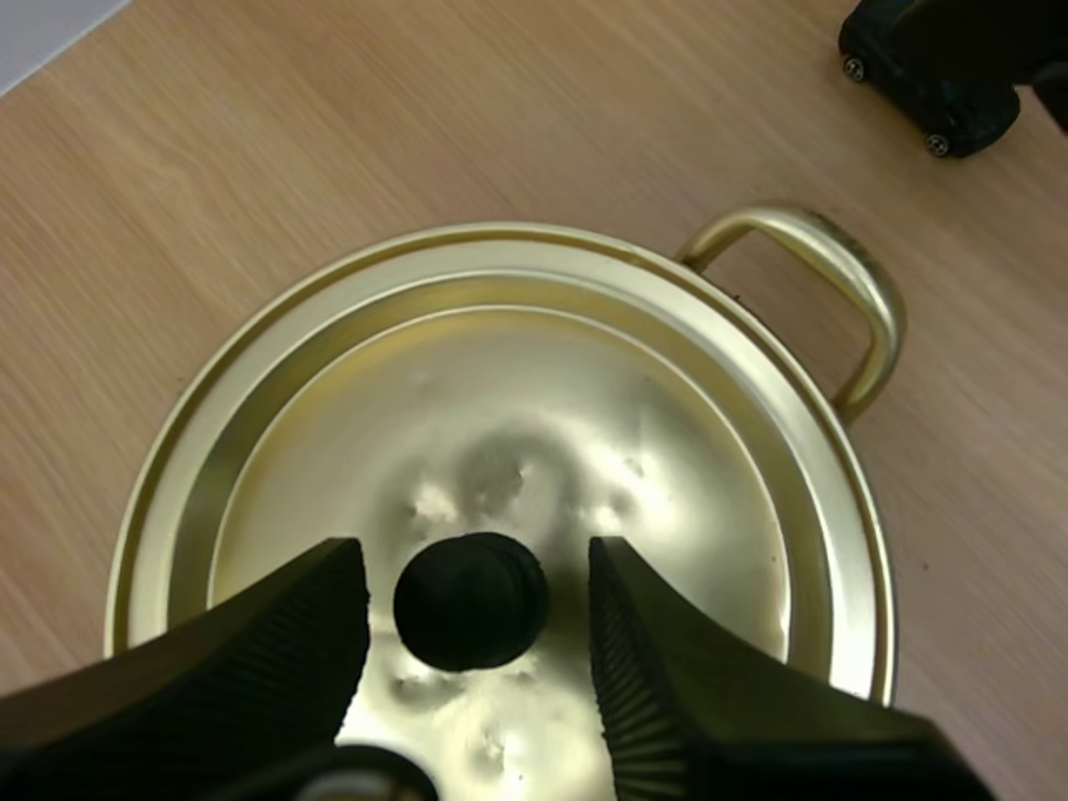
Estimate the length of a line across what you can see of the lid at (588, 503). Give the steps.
Real size ≈ 17.2 cm
Opposite edges: (130, 503), (871, 503)
Size in pixels = 871 − 130 = 741 px
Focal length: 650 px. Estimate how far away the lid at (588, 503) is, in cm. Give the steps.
Distance from the camera = focal length × real size ÷ size in pixels = 650 × 17.2 ÷ 741 = 15.1 cm
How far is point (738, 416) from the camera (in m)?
0.150
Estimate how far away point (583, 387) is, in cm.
15.7
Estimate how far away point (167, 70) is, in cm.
27.0
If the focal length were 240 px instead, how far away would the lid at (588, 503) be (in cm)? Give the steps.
Distance from the camera = focal length × real size ÷ size in pixels = 240 × 17.2 ÷ 741 = 5.6 cm
